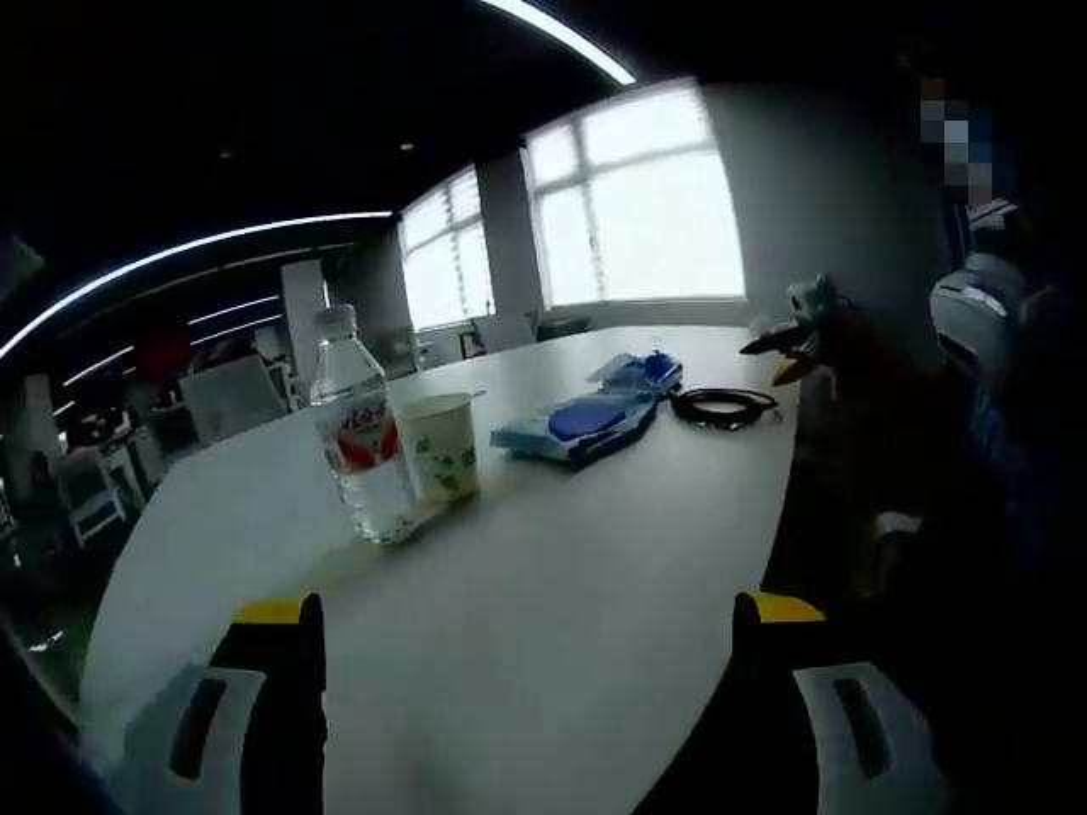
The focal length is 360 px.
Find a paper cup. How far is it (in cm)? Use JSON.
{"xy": [435, 423], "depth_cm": 27.4}
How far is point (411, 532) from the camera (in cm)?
26.9
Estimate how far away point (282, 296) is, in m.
4.37
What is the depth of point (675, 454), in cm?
34.3
